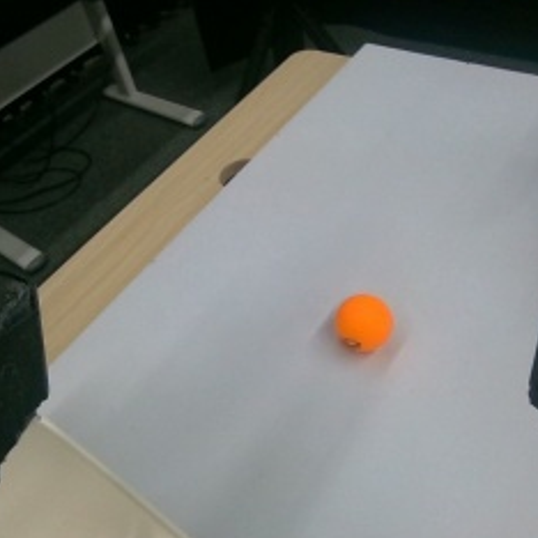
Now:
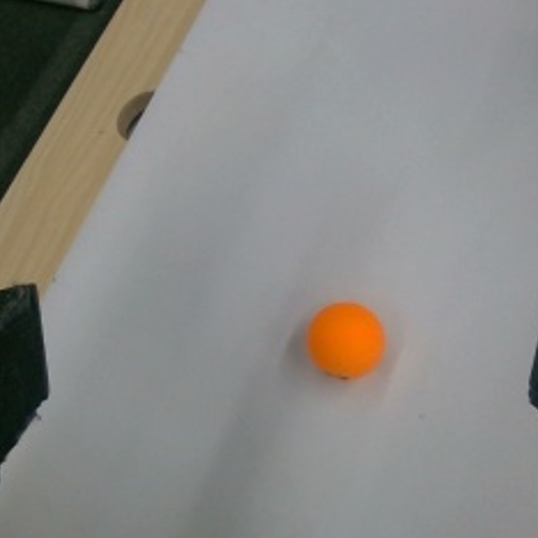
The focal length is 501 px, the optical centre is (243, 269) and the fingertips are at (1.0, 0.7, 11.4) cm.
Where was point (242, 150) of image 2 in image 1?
[309, 201]
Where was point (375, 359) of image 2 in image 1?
[385, 335]
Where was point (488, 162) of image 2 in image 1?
[490, 226]
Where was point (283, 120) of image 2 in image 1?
[343, 186]
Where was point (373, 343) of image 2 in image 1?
[384, 323]
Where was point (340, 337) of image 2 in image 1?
[358, 316]
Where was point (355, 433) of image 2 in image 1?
[360, 394]
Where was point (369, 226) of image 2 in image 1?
[393, 258]
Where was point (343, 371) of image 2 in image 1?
[358, 337]
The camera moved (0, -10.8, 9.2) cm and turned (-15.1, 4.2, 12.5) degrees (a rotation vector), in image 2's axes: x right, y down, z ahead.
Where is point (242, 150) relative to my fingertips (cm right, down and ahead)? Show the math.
Match in image 1: (309, 201)
Lens distortion: small
With the camera's turn undone = (309, 201) rotated by (15.1, -4.2, -12.5) degrees = (243, 50)
Disparity in y = 50 - 150 = -100 px
Pixels from centre = 50 - 269 = -219 px
Depth = (focal length × move down - pixels from centre × move ahead) / disparity = (501 × (-10.8) - (-219) × 9.2) / (-100) = (-5410.8 - (-2014.8)) / (-100) = -3396 / (-100) = 34.0 cm
Right of the camera = (x - centre x) × depth / focal length = (242 - 243) × 34.0 / 501 = -0.1 cm
Down from the camera = (y - centre y) × depth / focal length = (150 - 269) × 34.0 / 501 = -8.1 cm
Offset = (right, down, depth) - fingertips = (-0.1, -8.1, 34.0) - (1.0, 0.7, 11.4) = (-1.1, -8.8, 22.6) cm
Between the fingers? no
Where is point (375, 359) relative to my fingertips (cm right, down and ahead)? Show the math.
Match in image 1: (385, 335)
Lens distortion: small
With the camera's turn undone = (385, 335) rotated by (15.1, -4.2, -12.5) degrees = (343, 175)
Disparity in y = 175 - 359 = -184 px
Pixels from centre = 175 - 269 = -94 px
Depth = (focal length × move down - pixels from centre × move ahead) / disparity = (501 × (-10.8) - (-94) × 9.2) / (-184) = (-5410.8 - (-864.8)) / (-184) = -4546 / (-184) = 24.7 cm
Right of the camera = (x - centre x) × depth / focal length = (375 - 243) × 24.7 / 501 = 6.5 cm
Down from the camera = (y - centre y) × depth / focal length = (359 - 269) × 24.7 / 501 = 4.4 cm
Offset = (right, down, depth) - fingertips = (6.5, 4.4, 24.7) - (1.0, 0.7, 11.4) = (5.5, 3.7, 13.3) cm
Between the fingers? no
